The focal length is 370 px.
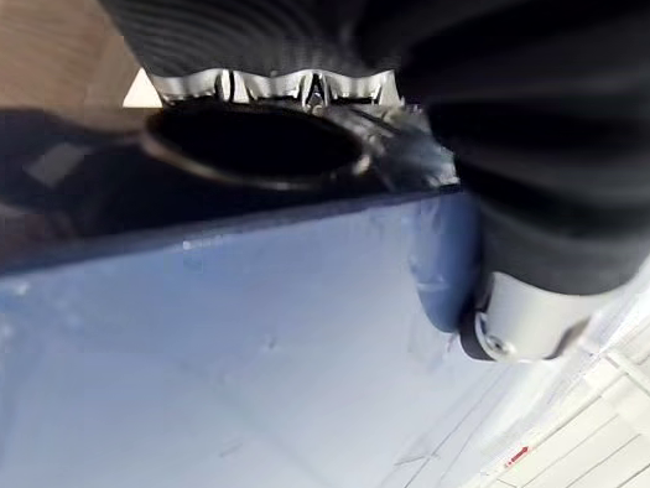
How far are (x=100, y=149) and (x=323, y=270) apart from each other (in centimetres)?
4.3

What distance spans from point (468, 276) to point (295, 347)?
0.134 ft

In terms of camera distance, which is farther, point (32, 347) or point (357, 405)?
point (357, 405)

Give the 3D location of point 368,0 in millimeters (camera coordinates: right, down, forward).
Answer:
(6, -32, 51)

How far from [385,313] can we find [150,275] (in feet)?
0.149

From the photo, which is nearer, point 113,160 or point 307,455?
point 113,160

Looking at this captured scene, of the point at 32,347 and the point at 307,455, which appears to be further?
the point at 307,455

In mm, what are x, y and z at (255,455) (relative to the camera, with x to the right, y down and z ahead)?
(-15, 47, 82)

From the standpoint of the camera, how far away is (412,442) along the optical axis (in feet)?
0.419

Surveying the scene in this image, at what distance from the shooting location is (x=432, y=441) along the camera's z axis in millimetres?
136

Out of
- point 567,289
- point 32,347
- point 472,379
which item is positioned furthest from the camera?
point 472,379

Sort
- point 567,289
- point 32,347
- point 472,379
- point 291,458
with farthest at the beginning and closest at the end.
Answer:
point 472,379 > point 291,458 > point 567,289 > point 32,347

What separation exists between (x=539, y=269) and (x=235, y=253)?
0.055 metres

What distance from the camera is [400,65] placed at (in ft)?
0.202

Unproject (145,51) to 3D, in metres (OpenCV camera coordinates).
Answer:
(-0.032, -0.034, 0.070)

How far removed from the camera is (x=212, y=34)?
6.3cm

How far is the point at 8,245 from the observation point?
1.81 inches

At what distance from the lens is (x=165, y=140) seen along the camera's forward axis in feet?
0.225

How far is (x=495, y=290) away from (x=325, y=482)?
7.8cm

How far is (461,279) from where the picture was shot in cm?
8.0

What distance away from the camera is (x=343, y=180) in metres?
0.061

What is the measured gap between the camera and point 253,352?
66 millimetres

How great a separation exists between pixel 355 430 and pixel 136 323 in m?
0.072
